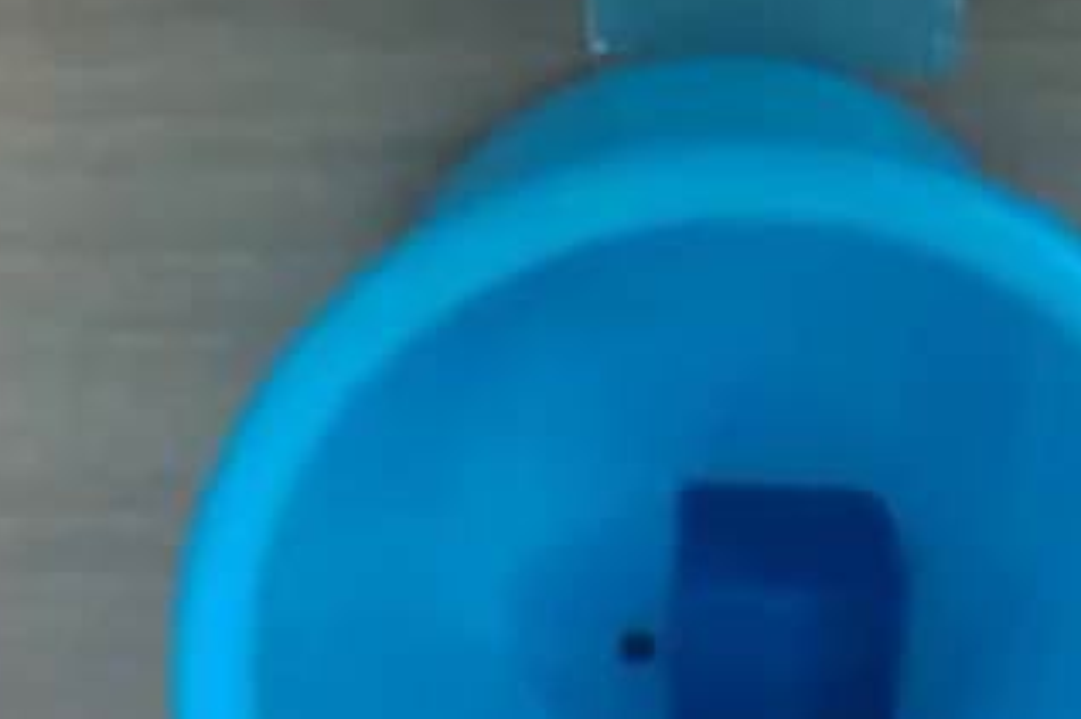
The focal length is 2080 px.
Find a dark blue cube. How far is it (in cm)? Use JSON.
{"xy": [786, 584], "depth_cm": 23.2}
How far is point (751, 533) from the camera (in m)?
0.244
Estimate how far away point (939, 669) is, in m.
0.245
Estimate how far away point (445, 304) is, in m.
0.173
